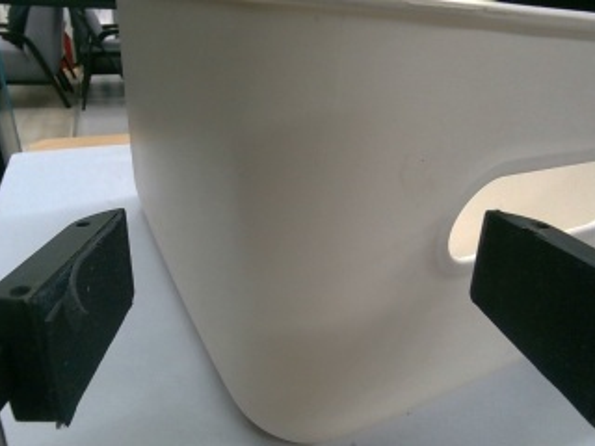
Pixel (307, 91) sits 87 mm from the camera.
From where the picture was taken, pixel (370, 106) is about 90 mm away.
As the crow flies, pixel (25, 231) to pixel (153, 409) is 181 mm.
